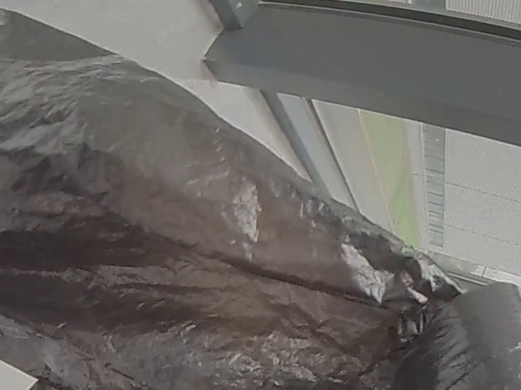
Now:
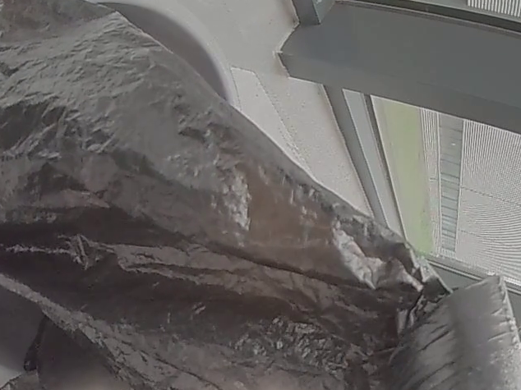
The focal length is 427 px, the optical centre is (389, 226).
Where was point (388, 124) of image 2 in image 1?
[341, 127]
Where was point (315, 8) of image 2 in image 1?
[236, 13]
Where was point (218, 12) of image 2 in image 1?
[135, 25]
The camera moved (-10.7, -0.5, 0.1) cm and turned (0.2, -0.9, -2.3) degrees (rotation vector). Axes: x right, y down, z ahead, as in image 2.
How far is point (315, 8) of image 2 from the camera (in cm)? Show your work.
Same point in image 1: (236, 13)
Lens distortion: too large to triangulate
Depth ≈ 66.3 cm
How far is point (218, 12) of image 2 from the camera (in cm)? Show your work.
Same point in image 1: (135, 25)
Lens distortion: too large to triangulate
Depth ≈ 52.5 cm
